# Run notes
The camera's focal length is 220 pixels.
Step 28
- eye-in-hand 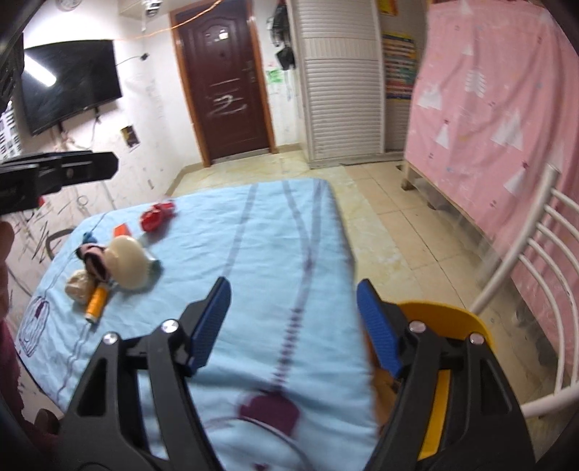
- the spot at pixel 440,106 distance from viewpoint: 0.971 metres
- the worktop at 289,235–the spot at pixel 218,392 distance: 0.170 metres
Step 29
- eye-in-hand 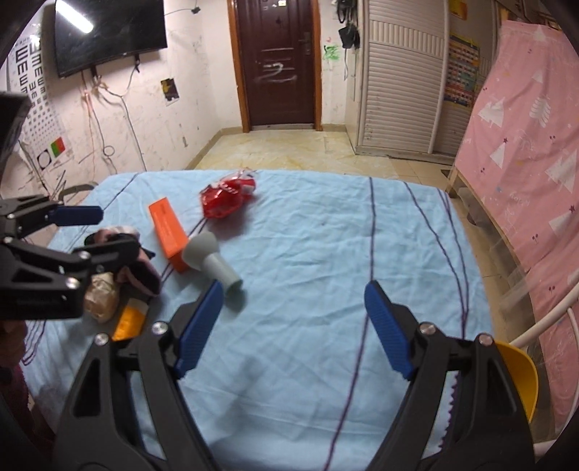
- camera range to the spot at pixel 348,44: 1.236 metres
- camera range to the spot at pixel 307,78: 1.926 metres
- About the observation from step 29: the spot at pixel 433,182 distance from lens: 1.540 metres
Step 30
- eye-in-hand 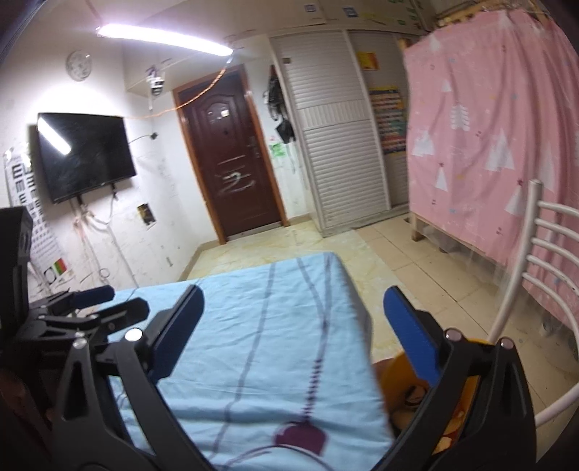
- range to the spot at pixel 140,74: 1.314 metres
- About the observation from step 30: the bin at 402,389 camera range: 0.292 metres
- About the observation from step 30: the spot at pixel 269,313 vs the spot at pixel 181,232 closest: The spot at pixel 269,313
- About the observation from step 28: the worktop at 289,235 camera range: 0.241 metres
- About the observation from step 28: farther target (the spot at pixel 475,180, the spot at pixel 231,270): The spot at pixel 475,180
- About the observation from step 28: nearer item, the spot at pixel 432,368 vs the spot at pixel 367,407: The spot at pixel 432,368
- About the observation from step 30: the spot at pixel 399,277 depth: 1.311 metres
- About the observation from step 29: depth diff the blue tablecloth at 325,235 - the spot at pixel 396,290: 0.043 metres
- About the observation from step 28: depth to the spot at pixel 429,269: 1.017 metres
